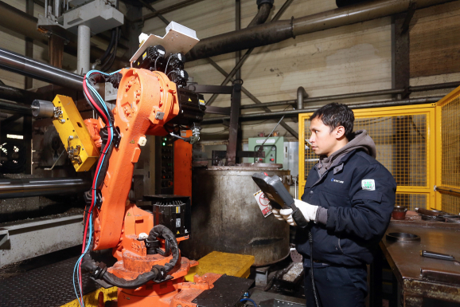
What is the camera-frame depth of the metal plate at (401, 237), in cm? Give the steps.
Edges: (385, 236), (420, 238)
Actual size across the view ≈ 21.0 cm
Size in the image = sqrt((420 - 385)^2 + (238 - 236)^2) = 35 px
Focal length ≈ 260 px
Depth = focal length * actual size / size in the image = 260 * 21.0 / 35 = 156.0 cm
